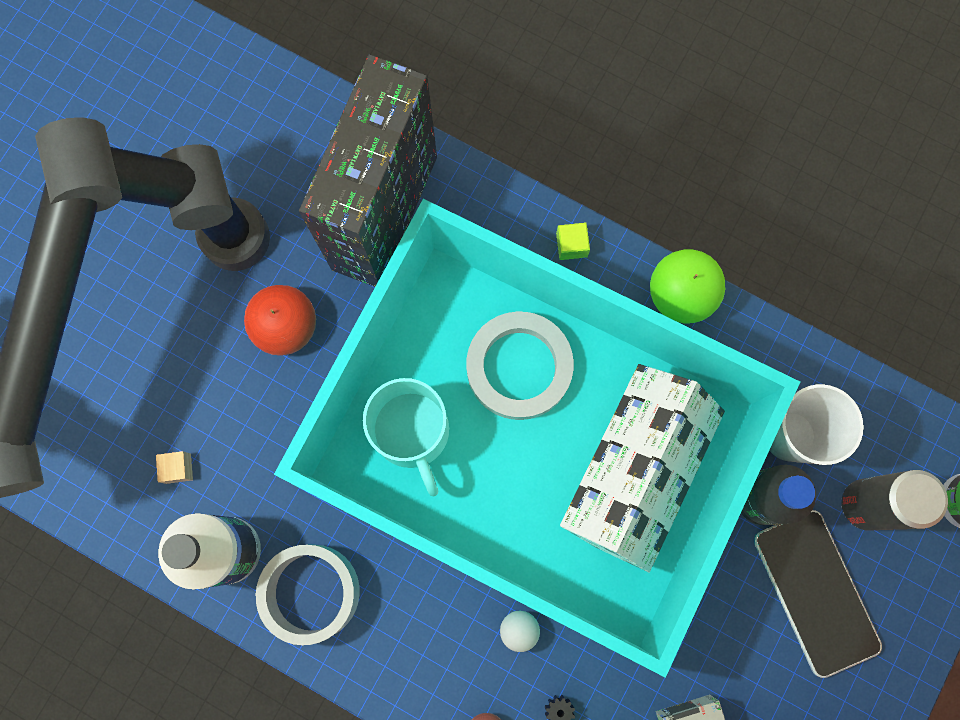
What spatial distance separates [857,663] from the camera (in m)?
1.009

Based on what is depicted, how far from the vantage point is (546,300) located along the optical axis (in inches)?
42.12

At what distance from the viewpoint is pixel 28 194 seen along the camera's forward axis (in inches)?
43.66

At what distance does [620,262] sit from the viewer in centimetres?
109.2

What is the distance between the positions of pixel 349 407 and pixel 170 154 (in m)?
0.313

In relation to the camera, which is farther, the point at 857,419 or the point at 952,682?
the point at 952,682

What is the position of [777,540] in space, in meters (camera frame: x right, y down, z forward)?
(0.304, 0.185, 1.030)

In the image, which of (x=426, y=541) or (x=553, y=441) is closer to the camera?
(x=426, y=541)

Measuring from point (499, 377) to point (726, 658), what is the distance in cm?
36.7

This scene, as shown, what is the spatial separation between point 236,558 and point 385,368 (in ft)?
0.831

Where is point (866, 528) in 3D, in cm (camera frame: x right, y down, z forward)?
(39.0, 17.0, 101.7)

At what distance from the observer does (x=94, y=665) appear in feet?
5.636

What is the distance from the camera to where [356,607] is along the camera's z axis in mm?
1025

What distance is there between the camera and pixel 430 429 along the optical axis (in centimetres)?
105.3

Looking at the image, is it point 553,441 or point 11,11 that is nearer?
point 553,441

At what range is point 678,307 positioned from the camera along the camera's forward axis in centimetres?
102.4

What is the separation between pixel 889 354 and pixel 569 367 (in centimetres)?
100.0
